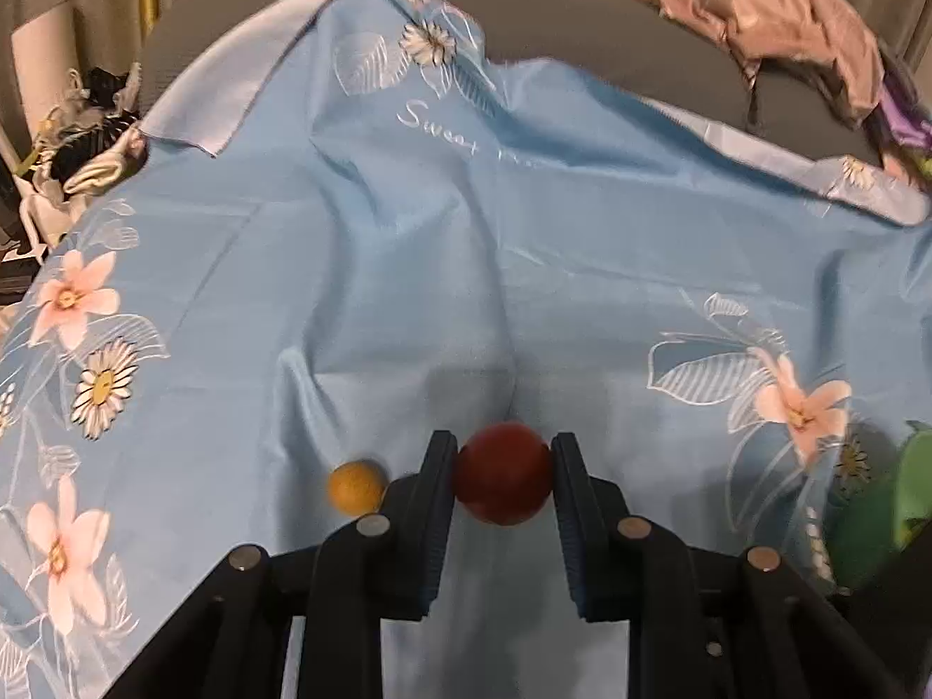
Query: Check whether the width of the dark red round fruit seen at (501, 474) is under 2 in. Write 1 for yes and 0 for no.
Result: 1
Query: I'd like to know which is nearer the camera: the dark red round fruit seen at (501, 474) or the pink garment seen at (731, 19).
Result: The dark red round fruit
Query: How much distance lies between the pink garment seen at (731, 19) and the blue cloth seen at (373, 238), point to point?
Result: Roughly 19.9 in
